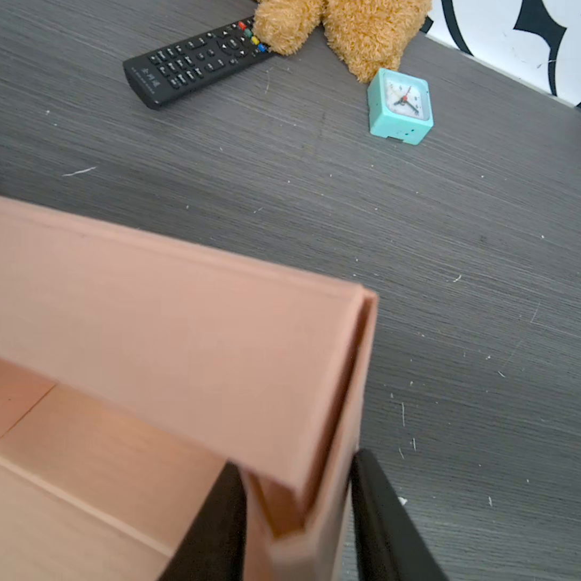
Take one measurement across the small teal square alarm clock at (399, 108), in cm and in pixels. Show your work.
Actual size ≈ 6.5 cm
Opposite edges: (393, 137), (407, 75)
Apparent size = √((407 - 393)² + (137 - 75)²) = 64 px
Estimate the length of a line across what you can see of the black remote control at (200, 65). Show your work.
Actual size ≈ 4.6 cm
Opposite edges: (188, 39), (209, 84)
Apparent size = √((209 - 188)² + (84 - 39)²) = 50 px
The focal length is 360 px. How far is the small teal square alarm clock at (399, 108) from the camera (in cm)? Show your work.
Depth = focal length · actual size / apparent size = 360 · 6.5 / 64 = 36.6 cm
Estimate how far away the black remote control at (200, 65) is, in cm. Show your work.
Depth = focal length · actual size / apparent size = 360 · 4.6 / 50 = 33.1 cm
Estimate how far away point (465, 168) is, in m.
0.407
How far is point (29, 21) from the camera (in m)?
0.312
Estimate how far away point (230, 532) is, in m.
0.069
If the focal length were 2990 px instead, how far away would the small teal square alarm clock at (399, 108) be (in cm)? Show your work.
Depth = focal length · actual size / apparent size = 2990 · 6.5 / 64 = 303.7 cm
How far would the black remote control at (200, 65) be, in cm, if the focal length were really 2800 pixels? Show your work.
Depth = focal length · actual size / apparent size = 2800 · 4.6 / 50 = 257.6 cm
